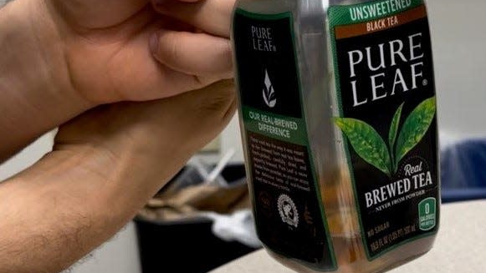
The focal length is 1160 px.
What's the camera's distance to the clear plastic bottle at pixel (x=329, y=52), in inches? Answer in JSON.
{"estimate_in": 17.5}
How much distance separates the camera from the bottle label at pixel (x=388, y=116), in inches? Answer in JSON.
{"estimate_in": 17.8}
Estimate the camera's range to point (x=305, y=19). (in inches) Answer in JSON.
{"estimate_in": 17.7}
